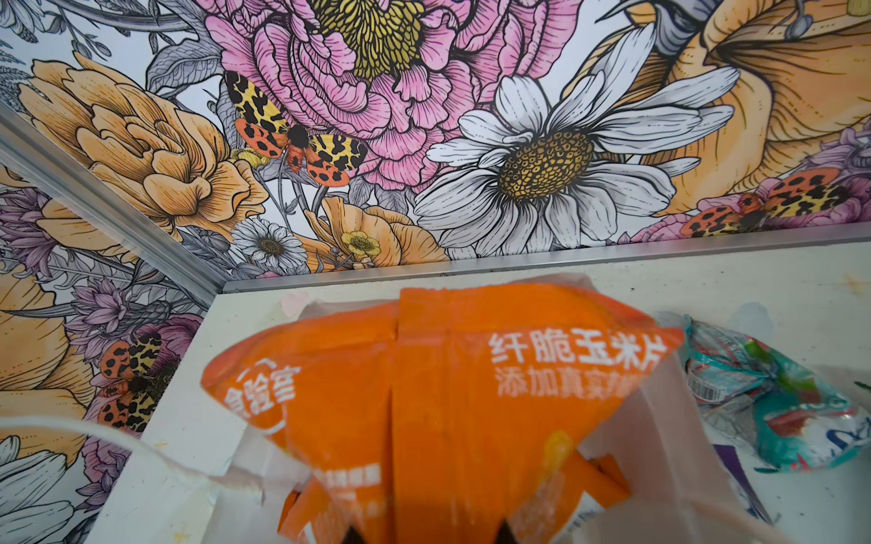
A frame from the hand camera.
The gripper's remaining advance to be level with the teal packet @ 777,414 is 0.106 m.
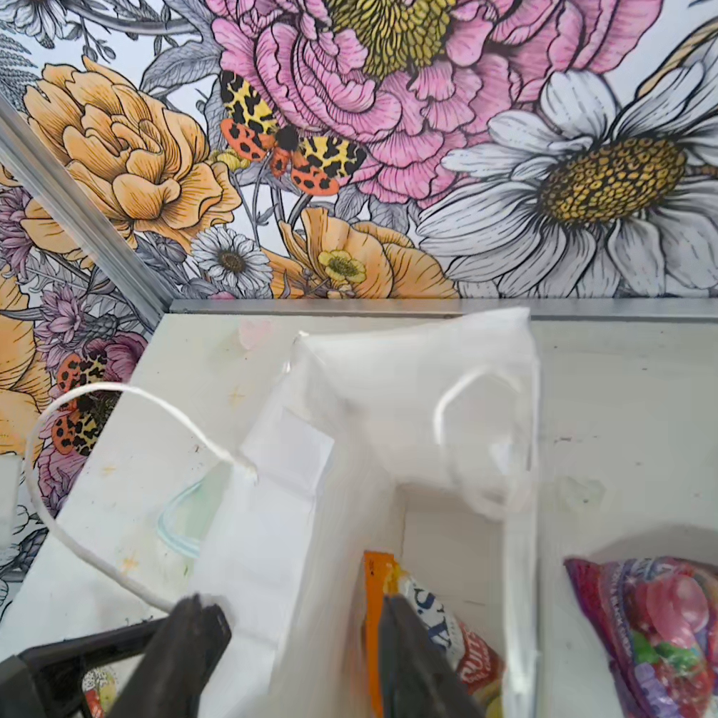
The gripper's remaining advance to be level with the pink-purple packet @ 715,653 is 0.107 m.
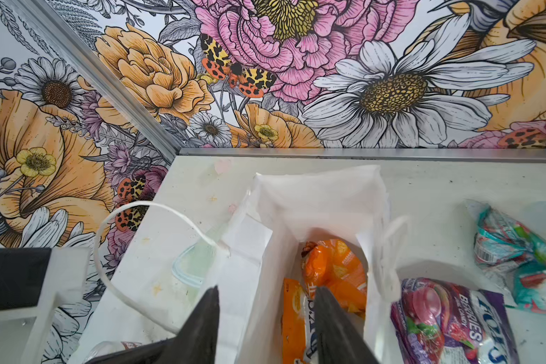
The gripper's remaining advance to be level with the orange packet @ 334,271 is 0.156 m.
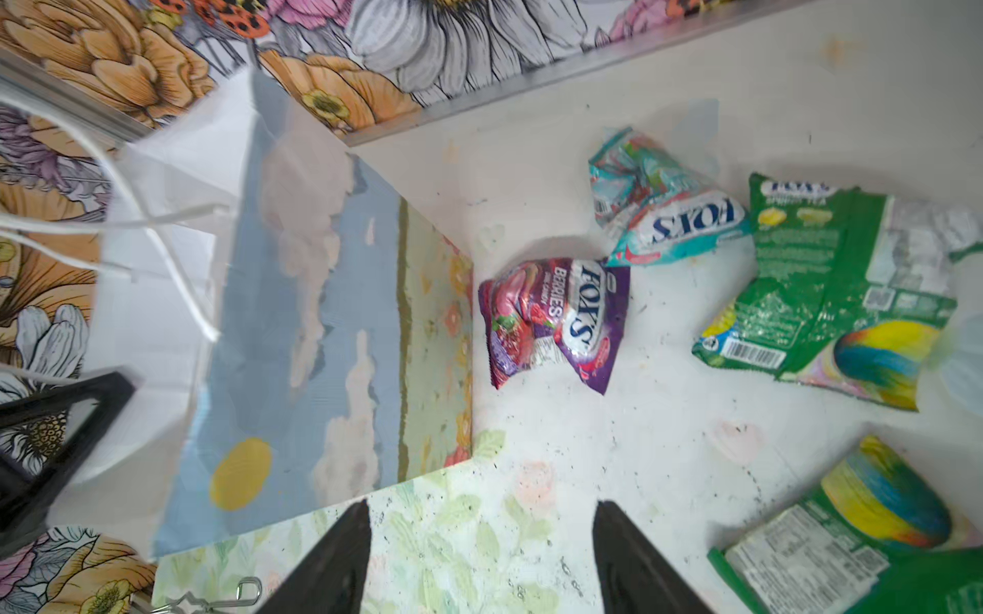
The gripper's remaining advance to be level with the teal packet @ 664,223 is 0.199 m.
